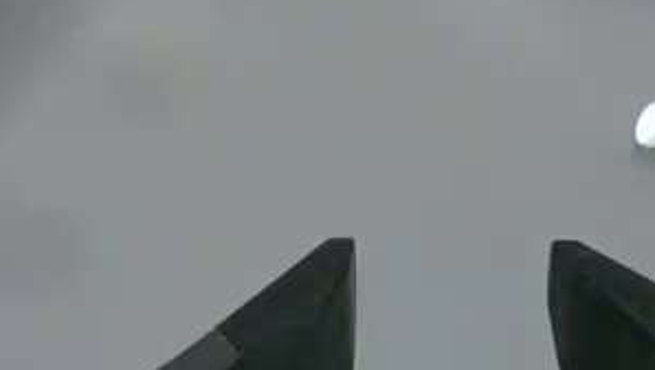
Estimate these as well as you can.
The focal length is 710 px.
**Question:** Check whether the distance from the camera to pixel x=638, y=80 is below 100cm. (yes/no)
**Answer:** Yes

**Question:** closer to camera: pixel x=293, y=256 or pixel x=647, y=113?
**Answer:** pixel x=293, y=256

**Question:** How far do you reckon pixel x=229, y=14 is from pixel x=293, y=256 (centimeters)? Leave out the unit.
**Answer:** 14.7

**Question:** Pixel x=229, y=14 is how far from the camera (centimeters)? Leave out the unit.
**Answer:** 39.8

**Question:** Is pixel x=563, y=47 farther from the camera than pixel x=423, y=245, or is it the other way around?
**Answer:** pixel x=563, y=47

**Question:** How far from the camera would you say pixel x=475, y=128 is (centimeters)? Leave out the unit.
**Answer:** 39.6

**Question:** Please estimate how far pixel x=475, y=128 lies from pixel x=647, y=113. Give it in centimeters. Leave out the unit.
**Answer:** 11.3

